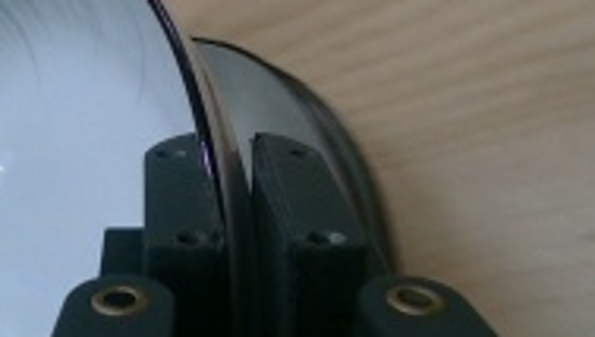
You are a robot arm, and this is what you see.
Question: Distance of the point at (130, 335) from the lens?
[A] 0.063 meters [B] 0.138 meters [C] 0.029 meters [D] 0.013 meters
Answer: A

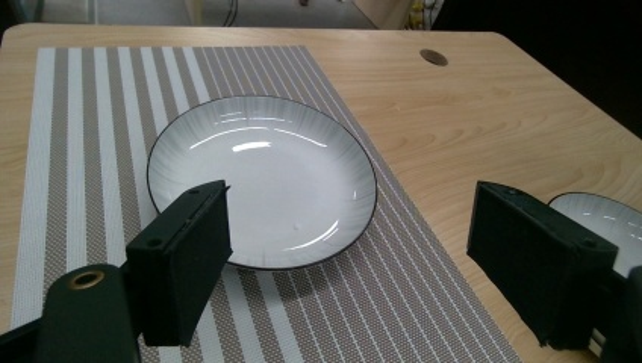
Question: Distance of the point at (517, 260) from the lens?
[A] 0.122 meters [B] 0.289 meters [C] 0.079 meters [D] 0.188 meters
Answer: C

